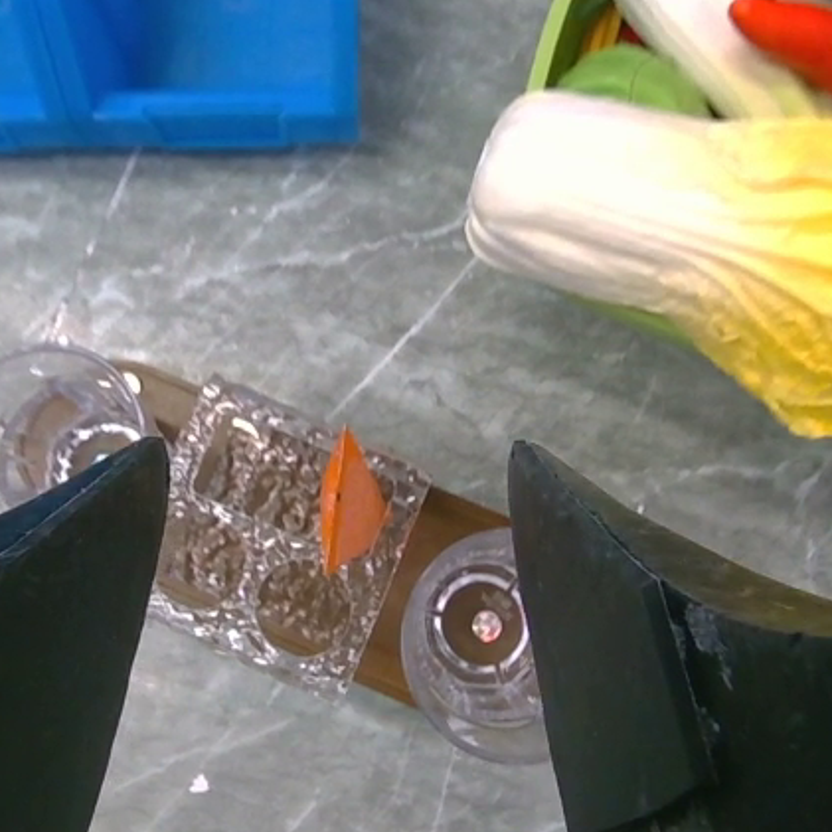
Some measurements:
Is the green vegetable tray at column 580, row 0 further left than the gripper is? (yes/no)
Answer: no
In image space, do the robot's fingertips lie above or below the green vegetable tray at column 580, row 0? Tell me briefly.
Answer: In the picture, the robot's fingertips are below the green vegetable tray at column 580, row 0.
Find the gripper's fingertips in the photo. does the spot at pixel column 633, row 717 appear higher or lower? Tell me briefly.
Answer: The spot at pixel column 633, row 717 is lower in the photo.
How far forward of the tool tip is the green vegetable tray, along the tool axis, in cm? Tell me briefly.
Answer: 32.3 cm or so.
